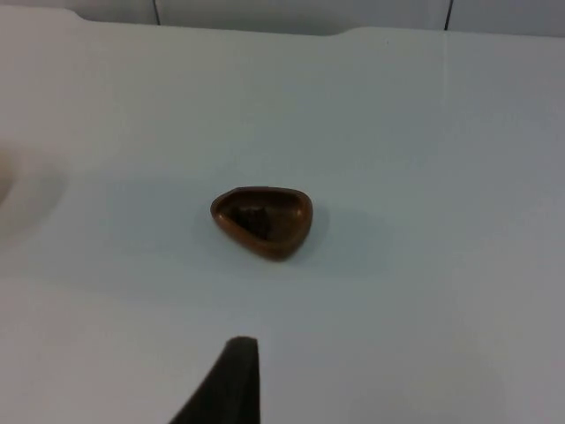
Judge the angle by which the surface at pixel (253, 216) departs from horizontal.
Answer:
9 deg
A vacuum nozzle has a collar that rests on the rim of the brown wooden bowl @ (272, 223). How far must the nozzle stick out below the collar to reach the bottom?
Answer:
1.6 cm
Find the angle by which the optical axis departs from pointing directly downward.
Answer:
42 deg
